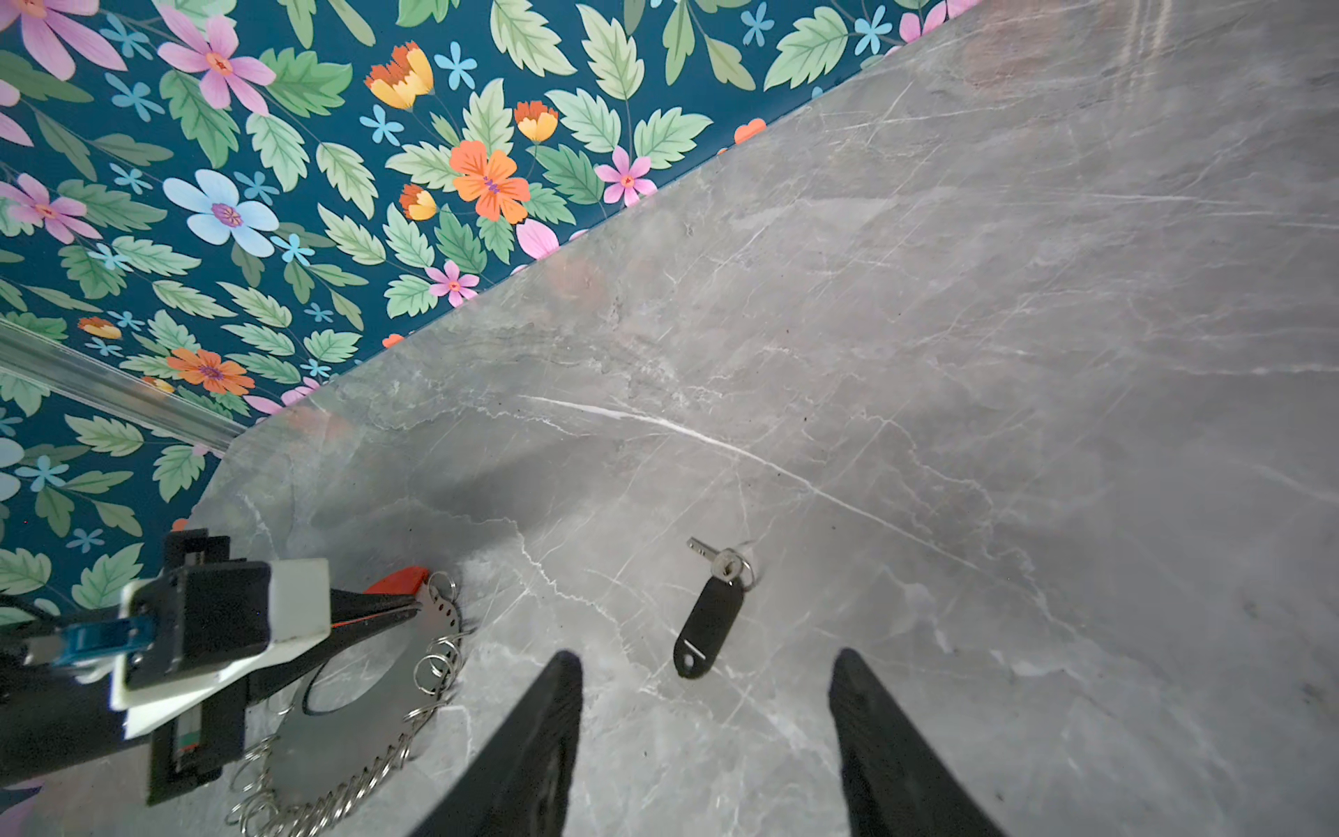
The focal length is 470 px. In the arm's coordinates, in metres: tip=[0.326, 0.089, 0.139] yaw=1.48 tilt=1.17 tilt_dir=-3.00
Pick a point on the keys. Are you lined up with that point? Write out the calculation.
Keys: pixel (710, 619)
Where the gripper would land, going straight down: (852, 722)
Gap right in the image ≈ -0.058 m
Gap up in the image ≈ 0.042 m
Image right, in the arm's axes = (cos(yaw), sin(yaw)) = (cos(1.48), sin(1.48)) = (0.091, 0.996)
Image up, in the arm's axes = (-sin(yaw), cos(yaw)) = (-0.996, 0.091)
Move = gap right × image right + gap up × image up = -0.058 × (0.091, 0.996) + 0.042 × (-0.996, 0.091) = (-0.047, -0.054) m
Goal = tip + move = (0.326, 0.089) + (-0.047, -0.054) = (0.279, 0.035) m
Length of the move = √((-0.047)² + (-0.054)²) = 0.072 m
Lined up (within 0.02 m)? 0.072 ≥ 0.02, so no
